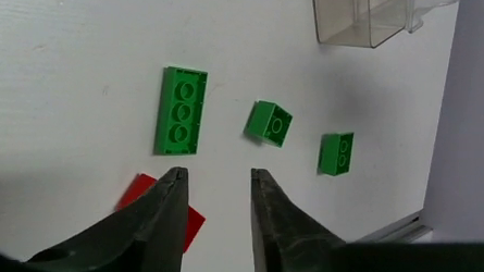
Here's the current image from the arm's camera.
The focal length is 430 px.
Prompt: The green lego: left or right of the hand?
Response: left

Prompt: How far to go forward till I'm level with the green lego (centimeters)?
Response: 13.0 centimetres

